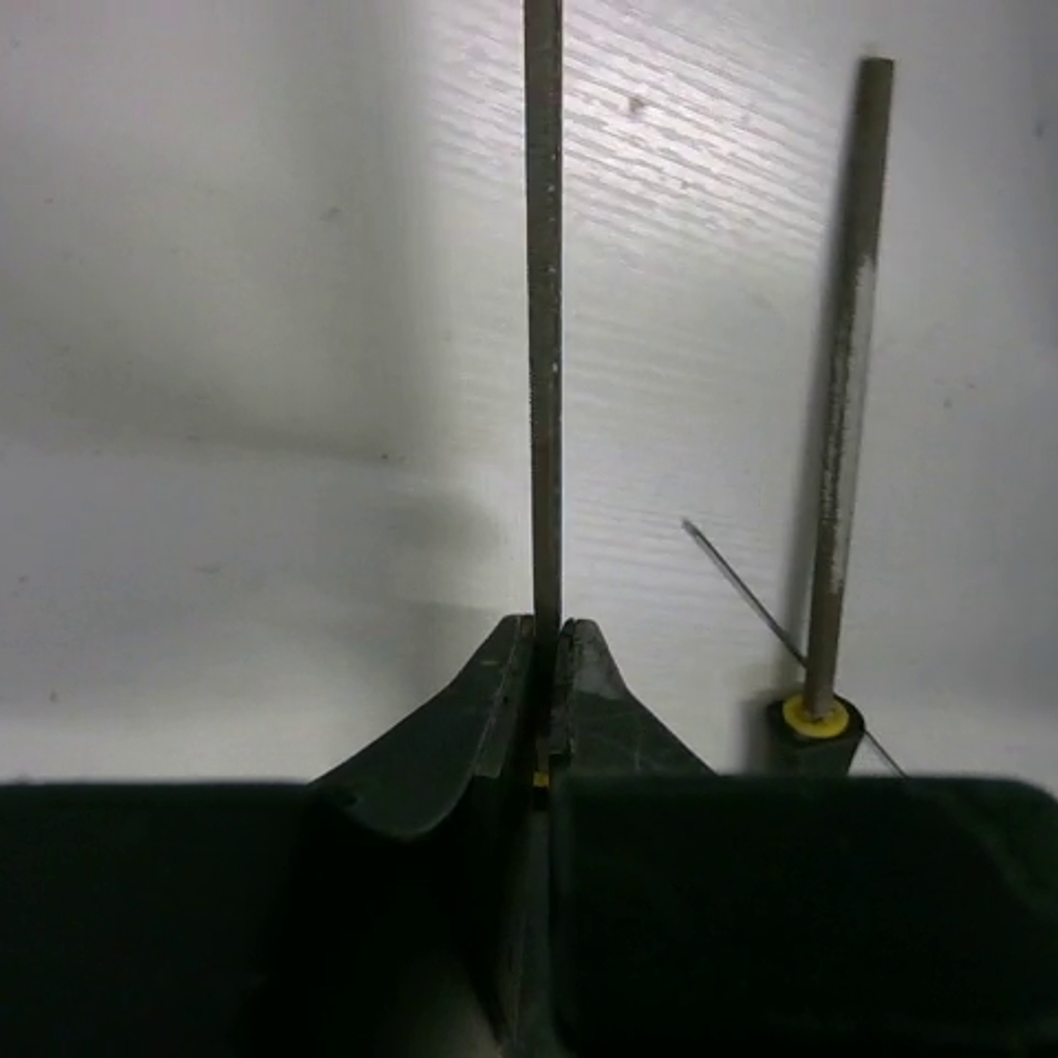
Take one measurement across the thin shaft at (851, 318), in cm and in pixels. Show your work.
Actual span: about 14.9 cm
Edge pixels: (816, 717), (874, 58)
Apparent span = sqrt((874 - 816)^2 + (717 - 58)^2) = 662 px
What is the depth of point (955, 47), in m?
0.157
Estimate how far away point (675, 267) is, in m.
0.162
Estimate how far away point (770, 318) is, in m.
0.174
